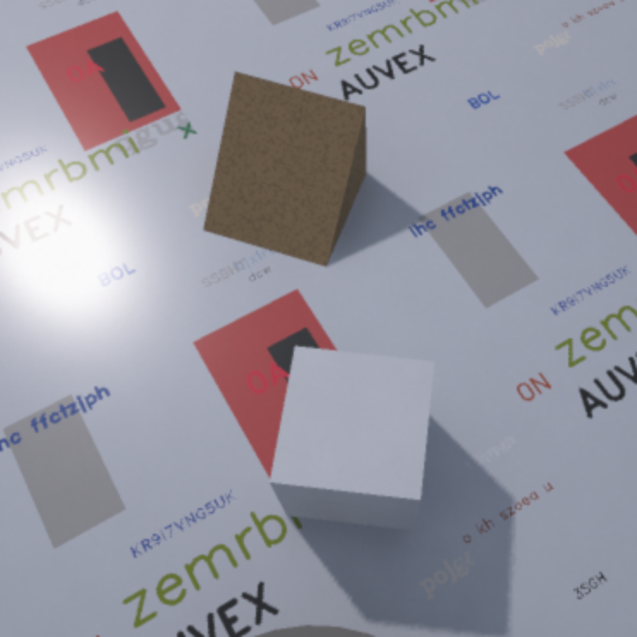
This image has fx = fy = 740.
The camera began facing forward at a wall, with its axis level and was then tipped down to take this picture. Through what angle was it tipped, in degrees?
62

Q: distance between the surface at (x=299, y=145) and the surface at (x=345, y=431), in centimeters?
13.3

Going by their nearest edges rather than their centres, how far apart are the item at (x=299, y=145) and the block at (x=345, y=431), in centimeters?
5.9

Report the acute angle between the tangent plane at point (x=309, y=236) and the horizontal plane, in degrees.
38

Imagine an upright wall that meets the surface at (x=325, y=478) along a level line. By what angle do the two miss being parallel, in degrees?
89

